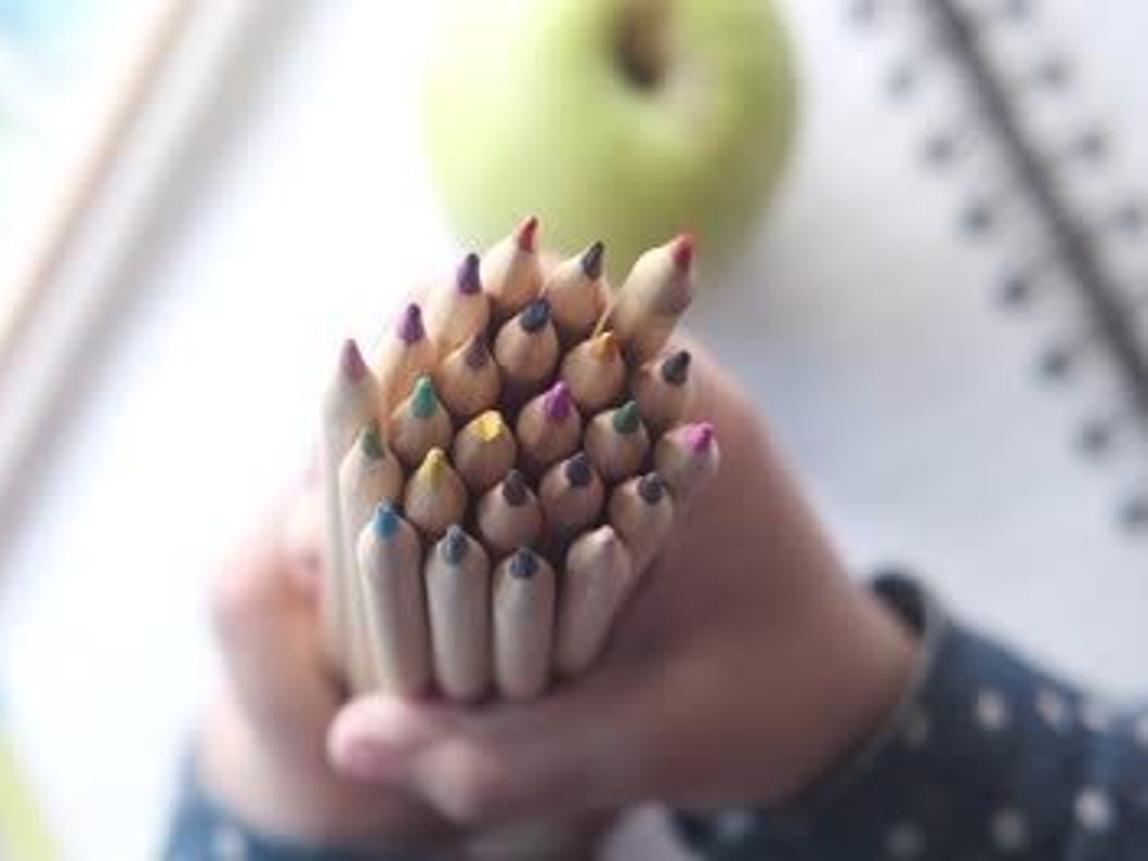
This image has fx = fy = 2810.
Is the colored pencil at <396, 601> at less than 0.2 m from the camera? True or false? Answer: False.
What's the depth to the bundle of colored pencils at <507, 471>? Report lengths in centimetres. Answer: 31.2
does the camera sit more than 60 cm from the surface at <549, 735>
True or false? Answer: False.
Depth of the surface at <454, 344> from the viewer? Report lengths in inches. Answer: 12.4
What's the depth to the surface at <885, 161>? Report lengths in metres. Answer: 0.487
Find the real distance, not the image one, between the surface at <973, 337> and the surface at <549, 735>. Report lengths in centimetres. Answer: 13.7
